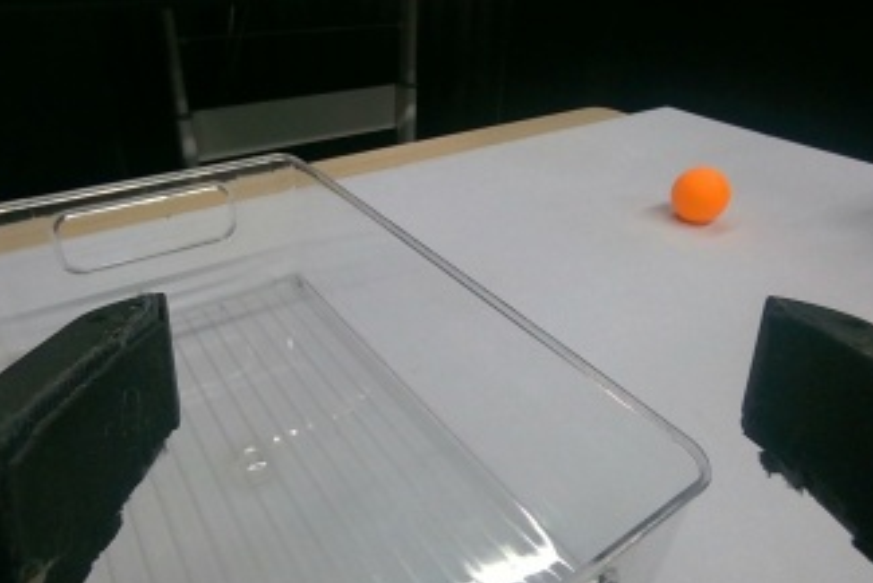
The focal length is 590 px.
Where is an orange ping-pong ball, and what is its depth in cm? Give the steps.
Pixel: (699, 194)
Opposite edges: (701, 167), (701, 224)
Size in pixels = 224 − 167 = 57 px
Actual size ≈ 4.3 cm
Distance from the camera = focal length × actual size / size in pixels = 590 × 4.3 / 57 = 44.5 cm
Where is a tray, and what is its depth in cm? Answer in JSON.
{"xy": [409, 458], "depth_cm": 24.5}
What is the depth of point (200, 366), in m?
0.292
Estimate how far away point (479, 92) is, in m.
2.114
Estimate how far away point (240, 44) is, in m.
1.772
